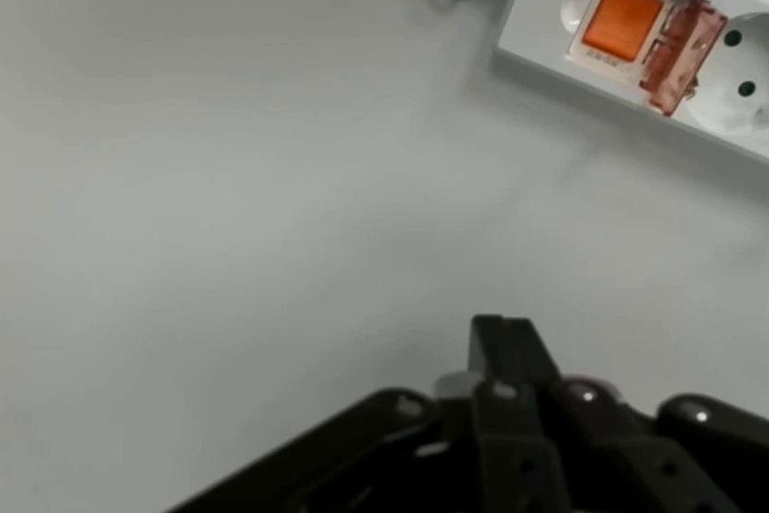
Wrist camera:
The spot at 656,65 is 3.4 centimetres above the work surface.
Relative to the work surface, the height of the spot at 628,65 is 3.5 centimetres.
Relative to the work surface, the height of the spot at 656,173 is 0.0 centimetres.
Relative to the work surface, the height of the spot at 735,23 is 2.9 centimetres.
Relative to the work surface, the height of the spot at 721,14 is 3.3 centimetres.
